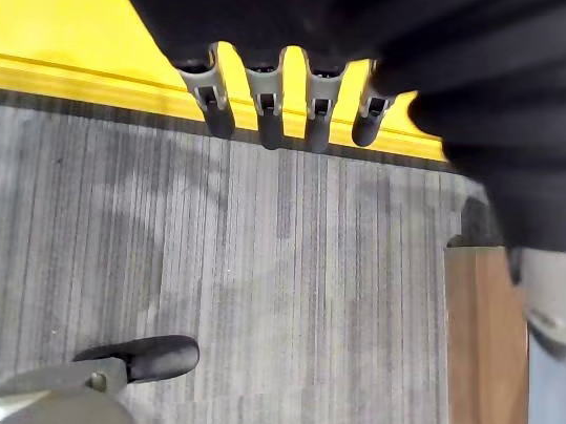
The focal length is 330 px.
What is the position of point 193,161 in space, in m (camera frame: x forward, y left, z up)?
(0.639, 0.171, 0.098)

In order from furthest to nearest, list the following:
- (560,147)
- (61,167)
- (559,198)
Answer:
(61,167) → (559,198) → (560,147)

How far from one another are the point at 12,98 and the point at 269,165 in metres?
0.451

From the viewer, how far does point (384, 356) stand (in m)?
0.731

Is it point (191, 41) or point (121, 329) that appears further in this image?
point (121, 329)

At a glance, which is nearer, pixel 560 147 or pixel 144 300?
pixel 560 147

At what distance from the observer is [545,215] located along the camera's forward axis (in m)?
0.103

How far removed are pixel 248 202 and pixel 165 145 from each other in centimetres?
18.7

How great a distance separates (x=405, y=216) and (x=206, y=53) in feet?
2.466

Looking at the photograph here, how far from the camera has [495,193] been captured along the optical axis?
0.351 ft

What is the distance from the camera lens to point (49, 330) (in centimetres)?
55.3

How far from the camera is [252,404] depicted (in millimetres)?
629

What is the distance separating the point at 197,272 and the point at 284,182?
0.250 meters

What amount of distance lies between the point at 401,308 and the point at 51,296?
0.695 m

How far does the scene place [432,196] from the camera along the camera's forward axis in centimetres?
80.2

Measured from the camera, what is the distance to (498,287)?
664 millimetres

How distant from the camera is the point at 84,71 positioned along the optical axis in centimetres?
44.5

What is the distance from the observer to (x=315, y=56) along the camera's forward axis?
8.6 cm

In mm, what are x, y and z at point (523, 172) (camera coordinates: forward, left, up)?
(89, -67, 11)

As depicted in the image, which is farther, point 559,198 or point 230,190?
point 230,190

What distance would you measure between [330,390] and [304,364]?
0.283 feet

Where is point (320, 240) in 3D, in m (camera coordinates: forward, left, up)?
(0.703, -0.083, -0.063)

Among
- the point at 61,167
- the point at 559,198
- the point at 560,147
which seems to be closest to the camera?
the point at 560,147
